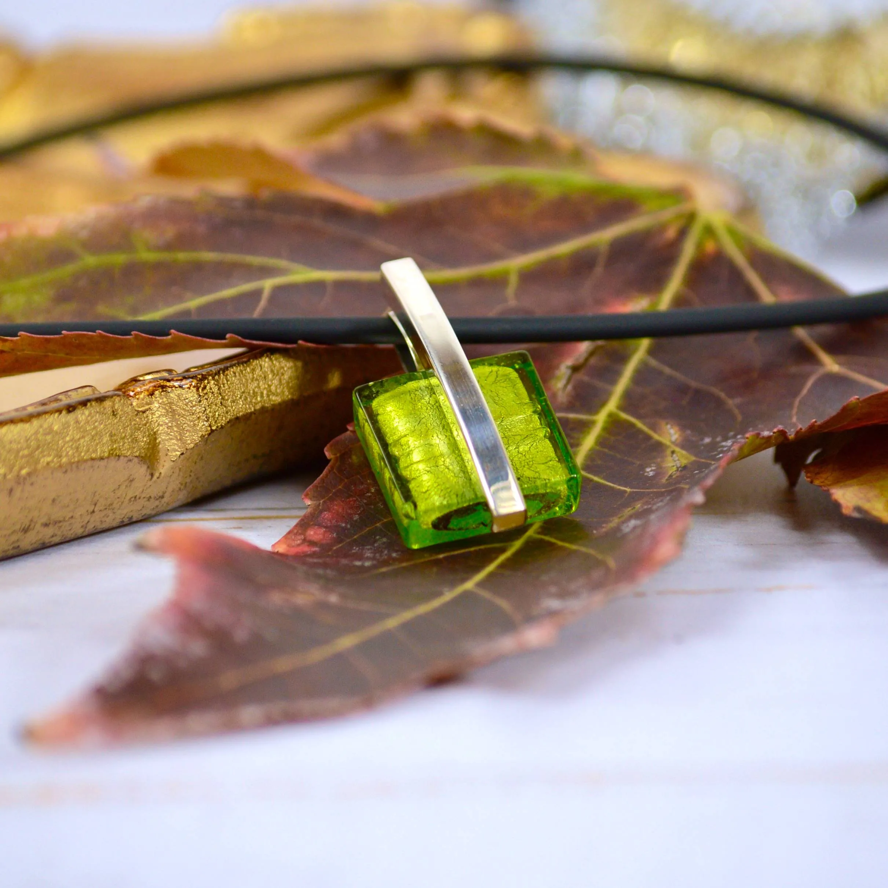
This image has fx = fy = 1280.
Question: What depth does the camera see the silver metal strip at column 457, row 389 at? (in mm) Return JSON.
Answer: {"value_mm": 123}

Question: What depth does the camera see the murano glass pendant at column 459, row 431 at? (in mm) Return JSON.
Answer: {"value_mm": 124}

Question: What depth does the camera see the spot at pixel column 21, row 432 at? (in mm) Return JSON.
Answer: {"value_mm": 118}

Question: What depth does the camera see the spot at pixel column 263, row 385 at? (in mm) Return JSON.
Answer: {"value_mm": 134}

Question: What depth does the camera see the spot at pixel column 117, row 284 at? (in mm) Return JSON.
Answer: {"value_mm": 145}

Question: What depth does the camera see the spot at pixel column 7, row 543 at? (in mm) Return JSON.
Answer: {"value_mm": 125}

